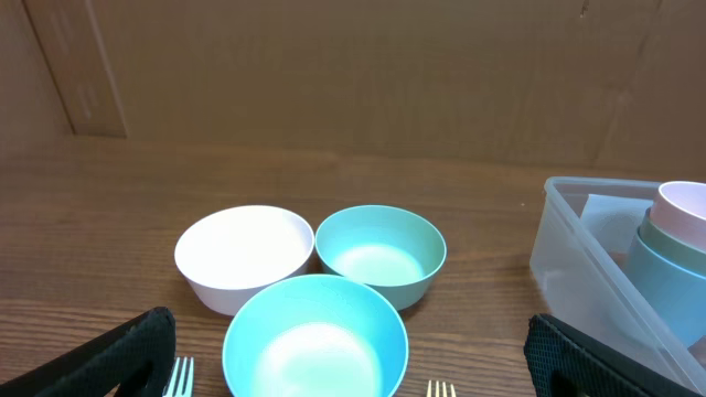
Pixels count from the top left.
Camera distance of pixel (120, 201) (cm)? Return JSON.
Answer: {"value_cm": 45.7}
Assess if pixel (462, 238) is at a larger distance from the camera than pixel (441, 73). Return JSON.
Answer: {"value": false}
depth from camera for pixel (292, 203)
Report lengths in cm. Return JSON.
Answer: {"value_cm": 47.2}
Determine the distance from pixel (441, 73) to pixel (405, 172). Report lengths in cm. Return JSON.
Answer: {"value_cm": 16.1}
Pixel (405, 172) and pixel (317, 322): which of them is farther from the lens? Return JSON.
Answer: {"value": "pixel (405, 172)"}
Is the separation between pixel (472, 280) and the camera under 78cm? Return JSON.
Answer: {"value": true}
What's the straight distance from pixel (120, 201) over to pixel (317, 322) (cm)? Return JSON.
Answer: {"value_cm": 33.3}
